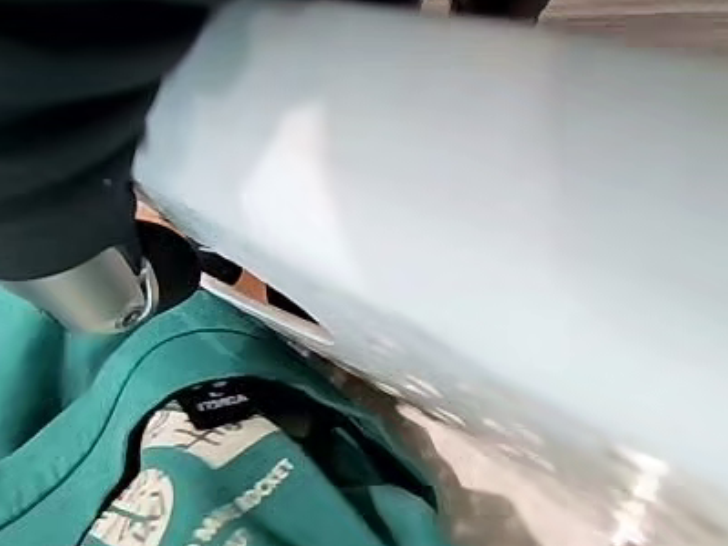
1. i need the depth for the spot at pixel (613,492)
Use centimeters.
7.2 centimeters
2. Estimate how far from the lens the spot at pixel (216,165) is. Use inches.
2.3 inches
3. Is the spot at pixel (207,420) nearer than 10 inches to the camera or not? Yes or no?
Yes
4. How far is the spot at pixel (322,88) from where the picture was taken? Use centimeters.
5.3 centimeters
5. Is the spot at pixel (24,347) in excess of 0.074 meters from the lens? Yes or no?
Yes
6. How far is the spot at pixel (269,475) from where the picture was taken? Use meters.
0.105 meters
